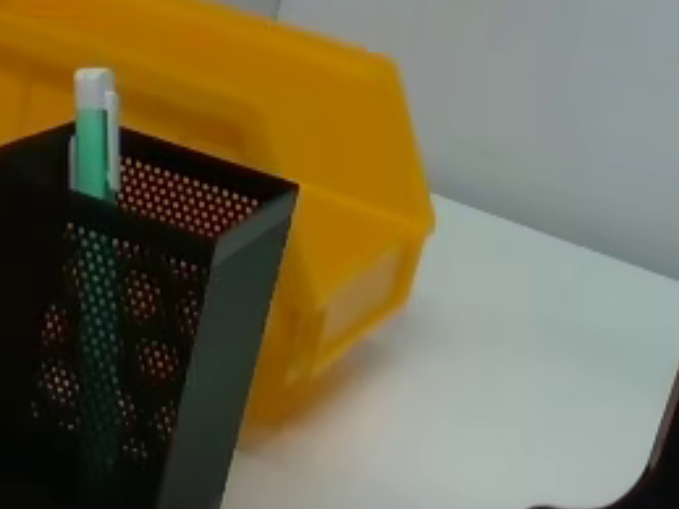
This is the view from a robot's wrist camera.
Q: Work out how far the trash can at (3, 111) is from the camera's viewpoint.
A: around 559 mm
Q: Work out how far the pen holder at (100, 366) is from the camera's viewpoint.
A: around 430 mm
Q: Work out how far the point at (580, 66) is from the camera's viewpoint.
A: around 932 mm
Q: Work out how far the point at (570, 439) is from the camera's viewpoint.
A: around 639 mm
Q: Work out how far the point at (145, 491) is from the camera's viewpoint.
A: around 436 mm
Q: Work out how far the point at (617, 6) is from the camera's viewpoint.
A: around 918 mm
